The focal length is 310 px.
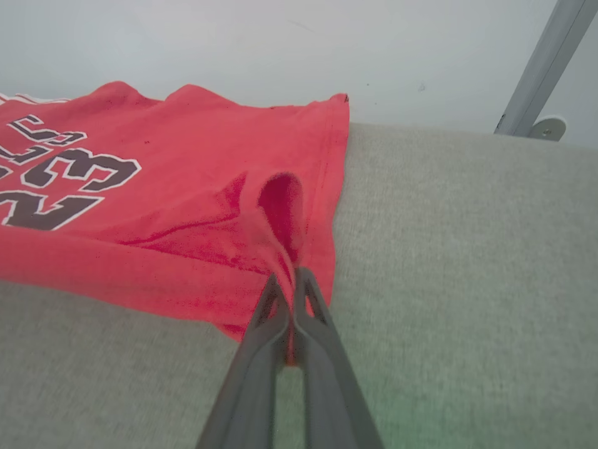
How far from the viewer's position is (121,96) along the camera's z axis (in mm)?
304

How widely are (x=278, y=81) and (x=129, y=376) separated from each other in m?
0.402

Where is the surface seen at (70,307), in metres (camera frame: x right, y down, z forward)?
(-0.122, 0.045, 0.157)

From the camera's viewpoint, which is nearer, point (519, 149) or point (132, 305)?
point (132, 305)

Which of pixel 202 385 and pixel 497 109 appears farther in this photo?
pixel 497 109

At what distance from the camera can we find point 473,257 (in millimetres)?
178

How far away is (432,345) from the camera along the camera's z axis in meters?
0.146

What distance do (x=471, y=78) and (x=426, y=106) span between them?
6.0 cm

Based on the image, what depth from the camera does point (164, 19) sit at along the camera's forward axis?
0.386 metres

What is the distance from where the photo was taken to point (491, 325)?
153 mm

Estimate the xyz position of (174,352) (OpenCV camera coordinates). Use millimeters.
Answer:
(-59, 61, 143)

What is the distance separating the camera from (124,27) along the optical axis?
399mm

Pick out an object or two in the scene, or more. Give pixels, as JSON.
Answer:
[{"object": "slanted metal post", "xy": [547, 62]}, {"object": "garment", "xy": [72, 250]}]

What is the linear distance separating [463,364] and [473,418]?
2.2 cm

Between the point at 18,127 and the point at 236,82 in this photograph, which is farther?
the point at 236,82

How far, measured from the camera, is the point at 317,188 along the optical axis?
201 millimetres

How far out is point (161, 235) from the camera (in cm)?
15.8

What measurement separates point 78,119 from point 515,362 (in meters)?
0.374
